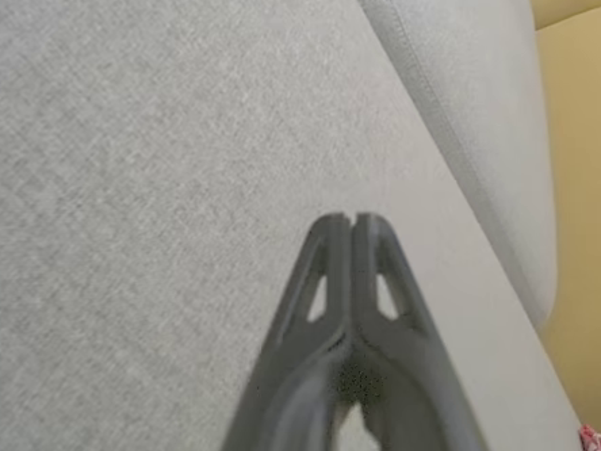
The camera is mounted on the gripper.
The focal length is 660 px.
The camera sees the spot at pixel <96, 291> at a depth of 17.5 cm.
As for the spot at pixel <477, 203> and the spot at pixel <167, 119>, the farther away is the spot at pixel <477, 203>.
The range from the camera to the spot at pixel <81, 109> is 18.4 cm.
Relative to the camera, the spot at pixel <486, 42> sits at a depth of 81.1 cm.
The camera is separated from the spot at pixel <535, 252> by 83.4 cm.
